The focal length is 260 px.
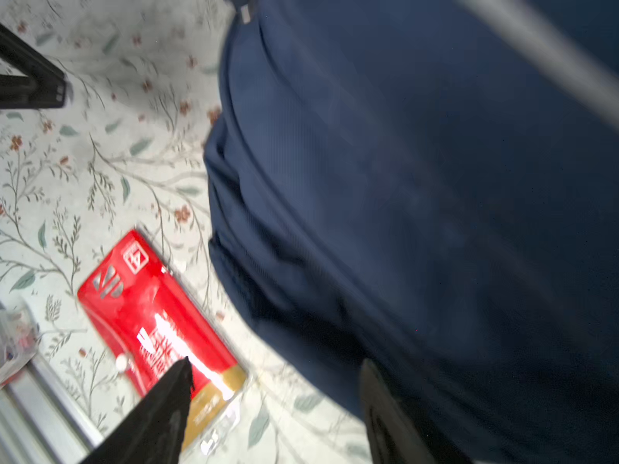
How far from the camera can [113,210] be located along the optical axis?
236 millimetres

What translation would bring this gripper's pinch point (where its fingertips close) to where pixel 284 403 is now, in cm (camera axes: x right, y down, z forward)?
(-0.7, 7.0, 9.9)

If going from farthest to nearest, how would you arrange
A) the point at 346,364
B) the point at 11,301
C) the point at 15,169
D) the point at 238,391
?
1. the point at 15,169
2. the point at 11,301
3. the point at 238,391
4. the point at 346,364

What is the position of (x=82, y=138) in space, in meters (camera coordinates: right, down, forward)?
(-0.248, -0.096, 0.254)

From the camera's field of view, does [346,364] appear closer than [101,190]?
Yes

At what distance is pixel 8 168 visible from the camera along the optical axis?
0.848ft

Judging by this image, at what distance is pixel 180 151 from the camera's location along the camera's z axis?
23.9 centimetres

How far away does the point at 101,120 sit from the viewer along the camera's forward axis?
0.256m

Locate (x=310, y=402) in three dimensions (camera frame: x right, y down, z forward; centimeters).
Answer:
(-0.1, 11.5, 19.2)

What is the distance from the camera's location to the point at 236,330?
20.6cm

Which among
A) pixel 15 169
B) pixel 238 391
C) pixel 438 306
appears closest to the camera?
pixel 438 306

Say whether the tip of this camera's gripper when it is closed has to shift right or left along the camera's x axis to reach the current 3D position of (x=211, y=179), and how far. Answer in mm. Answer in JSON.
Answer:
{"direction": "left", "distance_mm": 48}

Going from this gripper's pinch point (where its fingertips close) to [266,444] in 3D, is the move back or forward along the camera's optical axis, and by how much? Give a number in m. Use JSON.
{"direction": "forward", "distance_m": 0.095}

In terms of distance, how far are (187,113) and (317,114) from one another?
0.200 m

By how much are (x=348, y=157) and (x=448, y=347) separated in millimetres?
76

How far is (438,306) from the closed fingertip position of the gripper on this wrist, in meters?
0.064

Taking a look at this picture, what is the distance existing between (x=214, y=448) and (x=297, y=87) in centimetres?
23.5

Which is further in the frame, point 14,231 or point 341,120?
point 14,231

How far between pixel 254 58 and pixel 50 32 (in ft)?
1.278

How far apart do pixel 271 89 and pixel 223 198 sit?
0.211 ft

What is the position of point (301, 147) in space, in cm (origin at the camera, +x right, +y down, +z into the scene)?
(-0.4, -3.3, 10.6)

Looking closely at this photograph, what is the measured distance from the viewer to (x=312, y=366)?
14.7 centimetres

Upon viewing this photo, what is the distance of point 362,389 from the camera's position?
0.100m

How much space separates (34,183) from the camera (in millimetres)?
251

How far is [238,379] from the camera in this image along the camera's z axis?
0.195 metres

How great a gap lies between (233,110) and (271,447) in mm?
212

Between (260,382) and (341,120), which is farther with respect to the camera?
(260,382)
